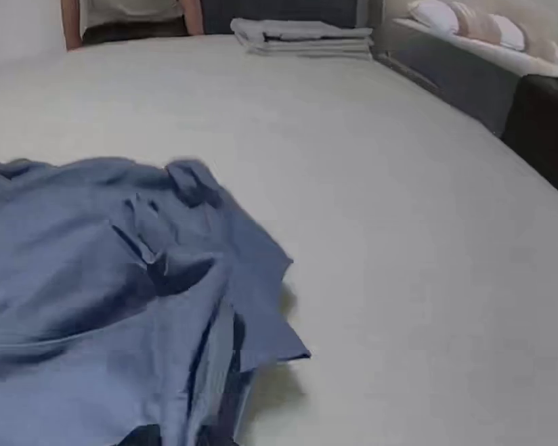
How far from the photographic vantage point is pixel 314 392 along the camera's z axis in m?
0.182

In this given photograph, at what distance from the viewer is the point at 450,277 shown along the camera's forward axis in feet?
0.876

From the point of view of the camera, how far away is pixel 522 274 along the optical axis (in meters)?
0.281

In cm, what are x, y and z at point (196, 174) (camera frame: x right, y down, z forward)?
(-6.1, -3.7, 28.4)

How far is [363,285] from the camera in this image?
9.87 inches

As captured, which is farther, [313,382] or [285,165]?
[285,165]

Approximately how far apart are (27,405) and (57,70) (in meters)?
0.822

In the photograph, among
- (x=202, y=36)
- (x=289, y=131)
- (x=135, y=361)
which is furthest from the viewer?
(x=202, y=36)

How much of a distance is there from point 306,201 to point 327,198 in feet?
0.065

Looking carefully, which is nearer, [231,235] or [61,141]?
[231,235]

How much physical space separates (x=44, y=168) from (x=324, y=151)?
28.2 centimetres

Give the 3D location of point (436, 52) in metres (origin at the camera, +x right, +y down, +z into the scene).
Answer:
(0.905, -0.941, 1.943)

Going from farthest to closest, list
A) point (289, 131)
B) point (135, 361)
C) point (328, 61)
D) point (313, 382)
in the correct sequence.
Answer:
point (328, 61) > point (289, 131) > point (313, 382) > point (135, 361)

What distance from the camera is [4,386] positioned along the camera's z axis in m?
0.138

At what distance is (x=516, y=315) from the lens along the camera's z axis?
0.244m

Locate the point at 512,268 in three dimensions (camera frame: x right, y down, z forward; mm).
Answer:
(195, 31, 285)

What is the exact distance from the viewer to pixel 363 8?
100.55 inches

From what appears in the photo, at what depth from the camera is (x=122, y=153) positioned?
37.4cm

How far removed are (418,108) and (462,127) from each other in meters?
0.077

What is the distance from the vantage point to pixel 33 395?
0.138 m

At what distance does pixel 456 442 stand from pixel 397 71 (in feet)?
8.401

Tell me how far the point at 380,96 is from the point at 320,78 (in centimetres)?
11.9

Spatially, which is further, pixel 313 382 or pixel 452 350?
pixel 452 350
